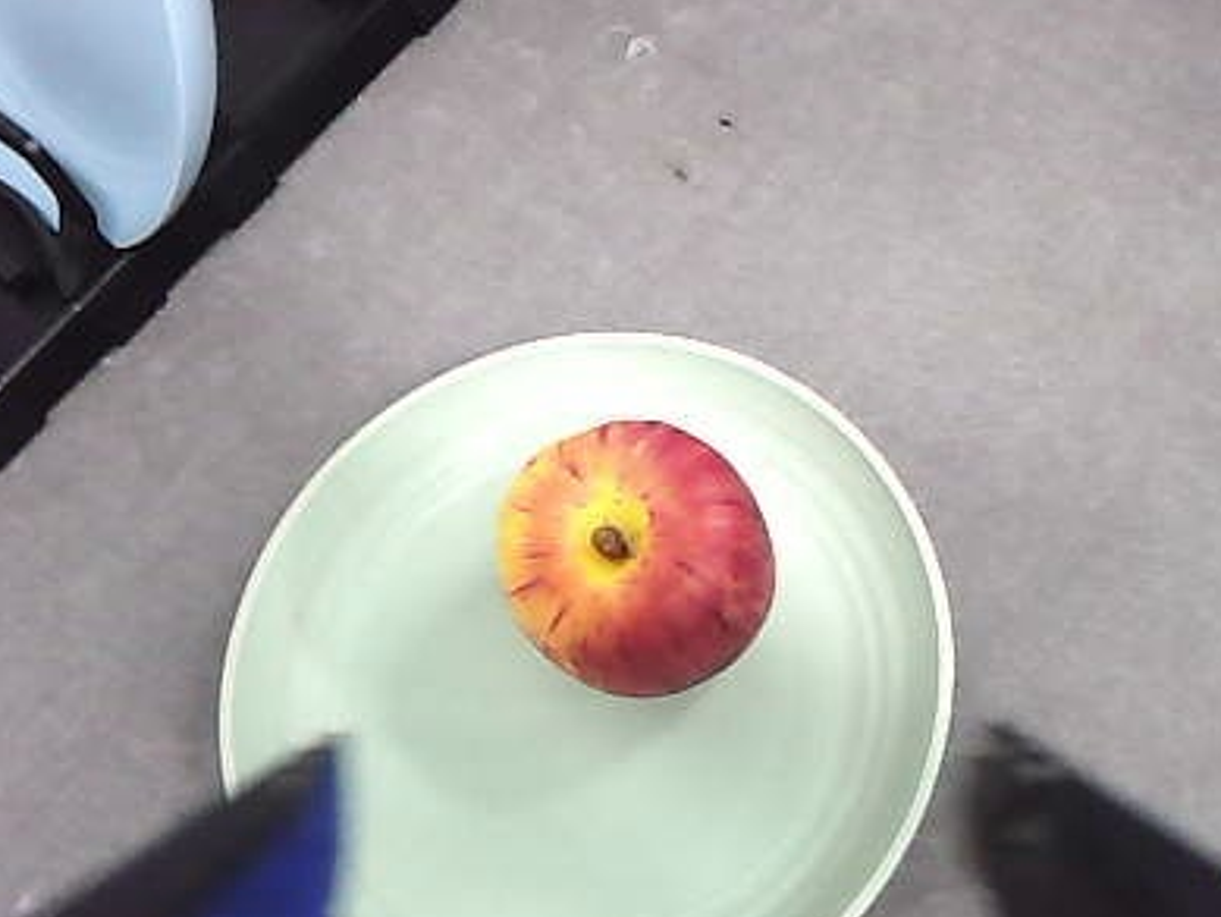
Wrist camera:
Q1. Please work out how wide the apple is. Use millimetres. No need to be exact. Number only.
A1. 72

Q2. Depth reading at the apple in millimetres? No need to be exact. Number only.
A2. 370

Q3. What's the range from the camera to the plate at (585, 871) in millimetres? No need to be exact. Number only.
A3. 385

